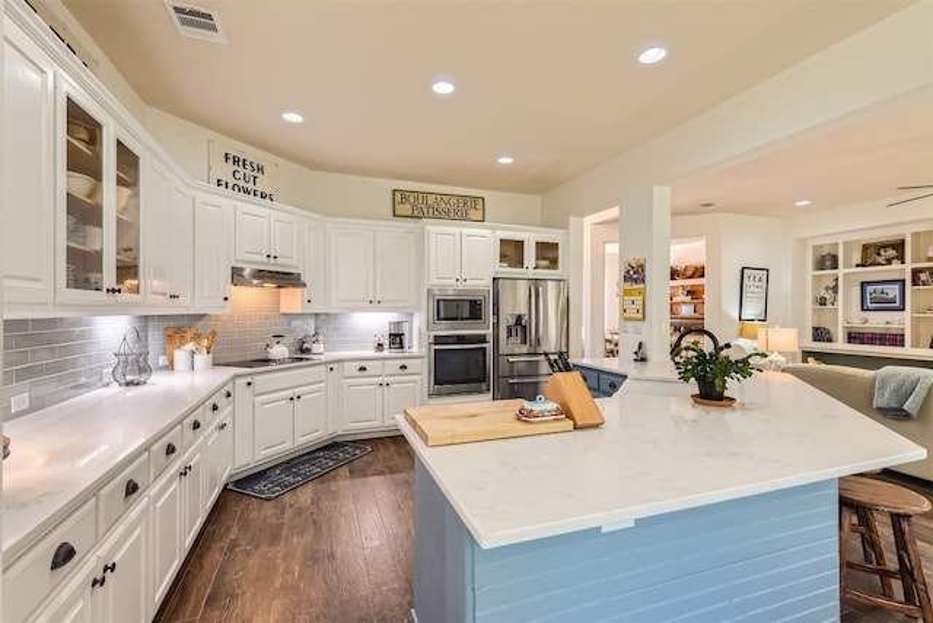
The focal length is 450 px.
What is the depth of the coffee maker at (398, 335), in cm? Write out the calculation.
Opposite edges: (397, 320), (396, 350)
Actual size ≈ 31.8 cm
Apparent size = √((397 − 396)² + (350 − 320)²) = 30 px
Depth = focal length × actual size / apparent size = 450 × 31.8 / 30 = 477.0 cm
